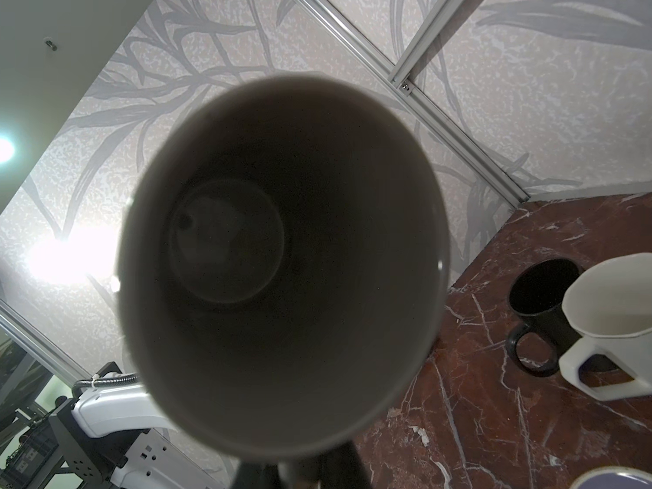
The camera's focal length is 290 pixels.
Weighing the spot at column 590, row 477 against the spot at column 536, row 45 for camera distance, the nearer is the spot at column 590, row 477.
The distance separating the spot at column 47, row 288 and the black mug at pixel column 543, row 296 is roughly 40.1 inches.
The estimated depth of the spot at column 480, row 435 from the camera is 16.2 inches.
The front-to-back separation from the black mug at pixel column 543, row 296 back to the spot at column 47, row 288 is 10.3 inches.
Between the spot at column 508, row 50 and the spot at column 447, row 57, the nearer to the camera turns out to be the spot at column 508, row 50.
